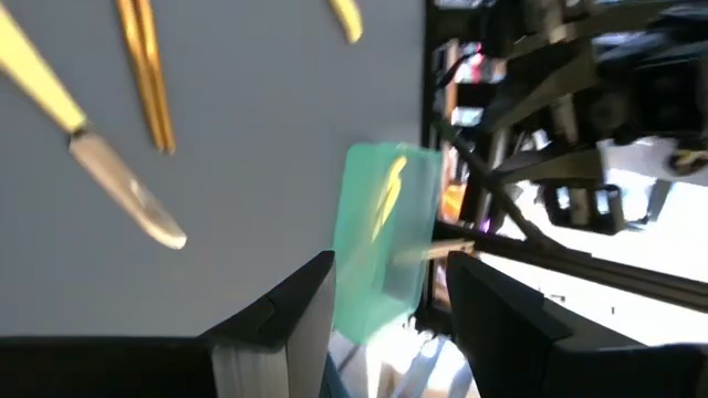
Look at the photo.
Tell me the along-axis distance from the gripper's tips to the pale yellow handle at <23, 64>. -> Approximately 3.5in.
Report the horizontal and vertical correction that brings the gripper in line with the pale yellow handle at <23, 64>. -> Left: 6.8in and up: 2.3in.
